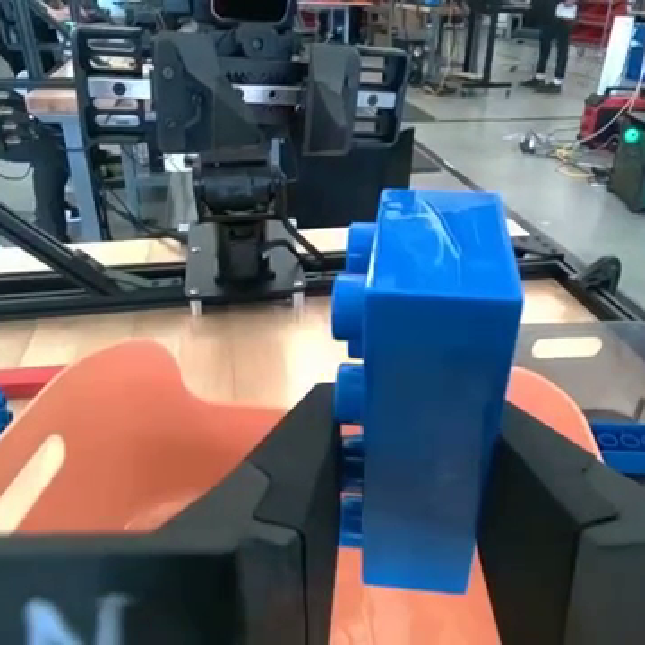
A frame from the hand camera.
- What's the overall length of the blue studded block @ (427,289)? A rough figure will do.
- 0.07 m, roughly.
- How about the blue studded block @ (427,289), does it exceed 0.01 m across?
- Yep.
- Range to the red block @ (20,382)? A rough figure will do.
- 0.46 m or so.
